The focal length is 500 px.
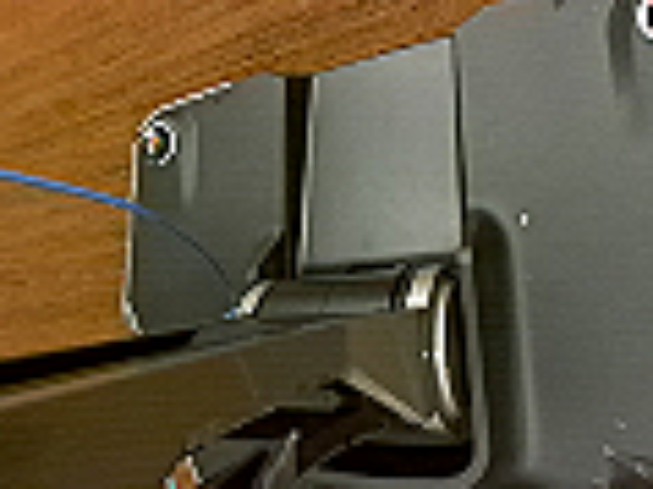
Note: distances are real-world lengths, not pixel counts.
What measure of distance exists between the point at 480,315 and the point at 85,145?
90.7cm

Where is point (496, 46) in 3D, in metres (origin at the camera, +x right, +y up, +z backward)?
(0.152, 0.177, -0.432)

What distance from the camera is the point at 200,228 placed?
1.923 feet

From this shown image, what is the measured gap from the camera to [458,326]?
36.7 centimetres

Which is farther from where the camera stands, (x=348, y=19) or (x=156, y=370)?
(x=348, y=19)

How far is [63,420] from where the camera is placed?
14.6 centimetres

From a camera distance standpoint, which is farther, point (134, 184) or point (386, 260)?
point (134, 184)

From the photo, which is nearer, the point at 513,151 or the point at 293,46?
the point at 513,151

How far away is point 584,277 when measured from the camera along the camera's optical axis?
1.203 ft

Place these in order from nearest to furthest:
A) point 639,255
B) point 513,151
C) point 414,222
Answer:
1. point 639,255
2. point 513,151
3. point 414,222

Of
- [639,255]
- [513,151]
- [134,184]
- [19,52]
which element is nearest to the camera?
[639,255]

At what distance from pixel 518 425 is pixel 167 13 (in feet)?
3.01

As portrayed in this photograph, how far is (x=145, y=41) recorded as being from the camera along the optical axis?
97.6cm

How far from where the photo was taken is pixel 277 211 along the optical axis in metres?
0.53

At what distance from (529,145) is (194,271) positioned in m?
0.38

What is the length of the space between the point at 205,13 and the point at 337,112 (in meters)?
0.49

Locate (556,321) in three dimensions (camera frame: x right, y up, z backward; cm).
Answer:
(17.9, -6.0, -36.9)

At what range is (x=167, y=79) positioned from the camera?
3.088ft

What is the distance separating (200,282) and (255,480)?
47.6 centimetres

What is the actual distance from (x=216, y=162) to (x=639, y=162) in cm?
43.1

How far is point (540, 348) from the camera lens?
370 mm

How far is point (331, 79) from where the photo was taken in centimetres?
56.8

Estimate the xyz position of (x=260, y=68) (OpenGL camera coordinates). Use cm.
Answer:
(-10.5, 28.5, -82.1)
